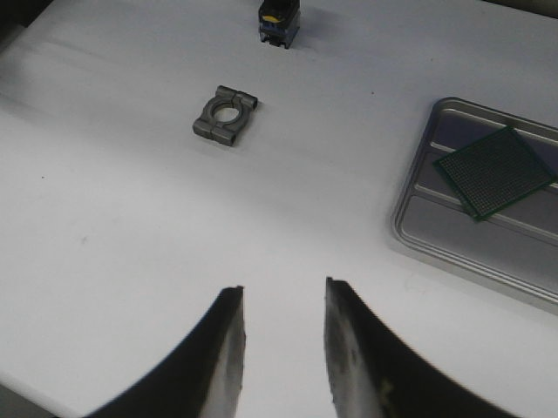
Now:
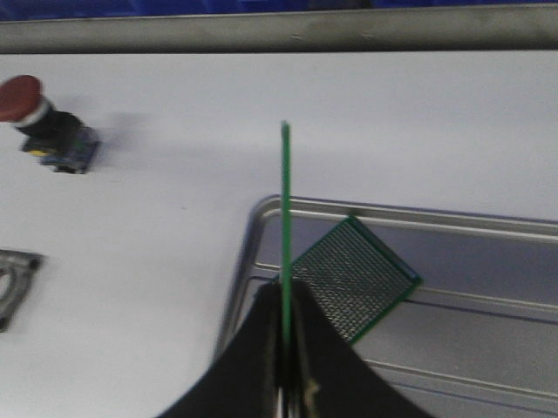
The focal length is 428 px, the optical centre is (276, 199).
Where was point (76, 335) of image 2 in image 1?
[287, 162]
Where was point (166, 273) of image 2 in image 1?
[359, 135]
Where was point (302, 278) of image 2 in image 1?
[469, 159]
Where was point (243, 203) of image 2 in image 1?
[422, 100]
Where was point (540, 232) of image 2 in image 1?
out of view
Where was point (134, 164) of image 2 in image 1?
[330, 51]
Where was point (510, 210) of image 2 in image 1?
out of view
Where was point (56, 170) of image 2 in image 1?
[264, 40]
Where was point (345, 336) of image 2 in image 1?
[499, 202]
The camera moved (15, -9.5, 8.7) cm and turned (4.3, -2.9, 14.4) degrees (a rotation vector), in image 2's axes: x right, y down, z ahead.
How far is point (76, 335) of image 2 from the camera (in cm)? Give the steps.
In image 1: (287, 162)
Lens distortion: small
With the camera's turn undone = (287, 162) rotated by (-4.3, 2.9, -14.4) degrees = (303, 190)
Parallax in x = 303 - 76 = 227 px
Pixels from centre = 303 - 276 = 27 px
Depth = (focal length × move right - pixels from centre × move ahead) / parallax = (428 × 15 - 27 × 8.7) / 227 = (6420 - 234.9) / 227 = 6185.1 / 227 = 27.2 cm
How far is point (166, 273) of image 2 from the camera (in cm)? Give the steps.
In image 1: (359, 135)
Lens distortion: small
With the camera's turn undone = (359, 135) rotated by (-4.3, 2.9, -14.4) degrees = (366, 145)
Parallax in x = 366 - 166 = 200 px
Pixels from centre = 366 - 276 = 90 px
Depth = (focal length × move right - pixels from centre × move ahead) / parallax = (428 × 15 - 90 × 8.7) / 200 = (6420 - 783) / 200 = 5637 / 200 = 28.2 cm
